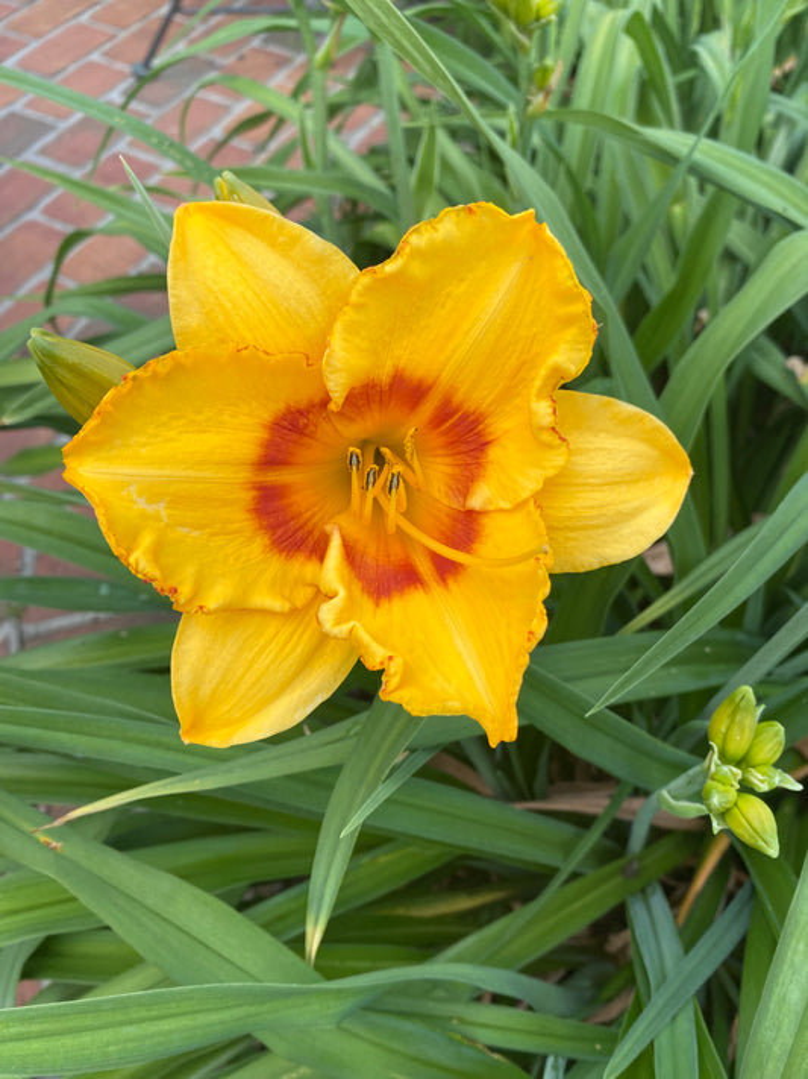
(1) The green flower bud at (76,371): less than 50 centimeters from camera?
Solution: yes
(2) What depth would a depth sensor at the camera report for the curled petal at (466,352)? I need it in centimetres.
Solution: 32.0
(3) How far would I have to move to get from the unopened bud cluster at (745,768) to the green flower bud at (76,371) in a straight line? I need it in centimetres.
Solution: 18.8
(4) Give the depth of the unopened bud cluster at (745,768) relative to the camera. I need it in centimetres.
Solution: 33.1
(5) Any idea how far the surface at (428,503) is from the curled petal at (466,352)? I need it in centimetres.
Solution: 5.2
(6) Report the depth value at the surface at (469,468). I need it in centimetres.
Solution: 34.6
